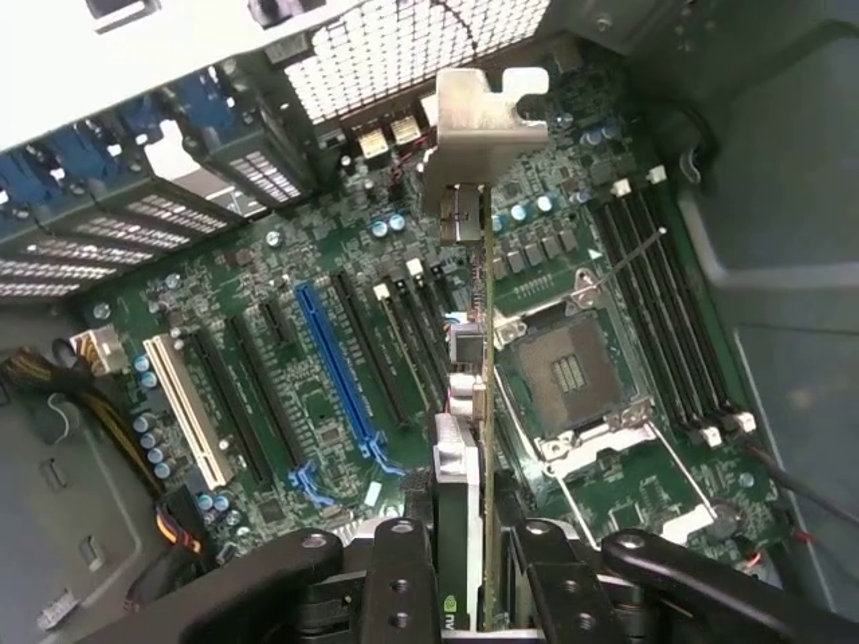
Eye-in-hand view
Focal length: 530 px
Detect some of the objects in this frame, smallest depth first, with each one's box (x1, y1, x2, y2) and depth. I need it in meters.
1. black cable bundle: [0, 339, 164, 499]; 0.217 m
2. green motherboard: [77, 59, 782, 554]; 0.288 m
3. black cable bundle: [744, 440, 859, 527]; 0.296 m

